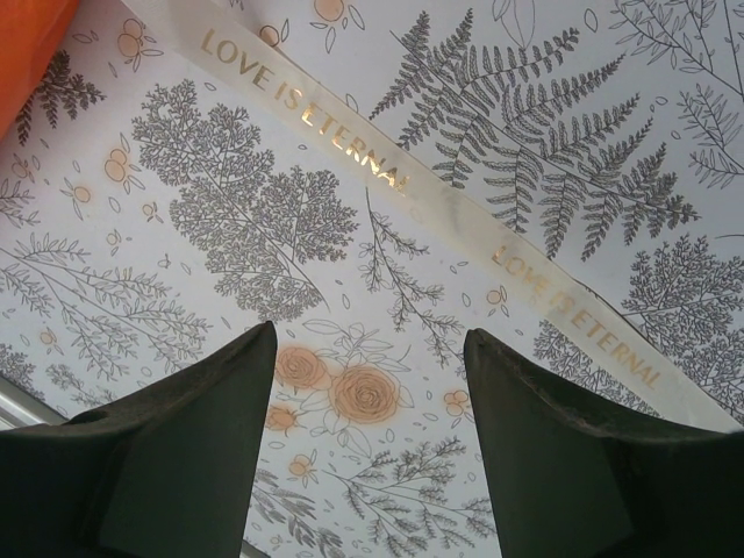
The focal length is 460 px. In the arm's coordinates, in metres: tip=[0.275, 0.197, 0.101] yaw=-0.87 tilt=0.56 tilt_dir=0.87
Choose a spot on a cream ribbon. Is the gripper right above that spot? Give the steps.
Cream ribbon: at (198, 28)
Going straight down, the gripper lands at: (389, 259)
Gap right in the image ≈ -0.086 m
Gap up in the image ≈ 0.107 m
Image right, in the arm's axes = (cos(yaw), sin(yaw)) = (cos(-0.87), sin(-0.87)) = (0.645, -0.764)
Image up, in the arm's axes = (-sin(yaw), cos(yaw)) = (0.764, 0.645)
Move = gap right · image right + gap up · image up = -0.086 · (0.645, -0.764) + 0.107 · (0.764, 0.645) = (0.026, 0.135) m
New position = tip + move = (0.275, 0.197) + (0.026, 0.135) = (0.301, 0.332) m
Length of the move = √(0.026² + 0.135²) = 0.137 m
Lined up (within 0.02 m)? 0.137 ≥ 0.02, so no
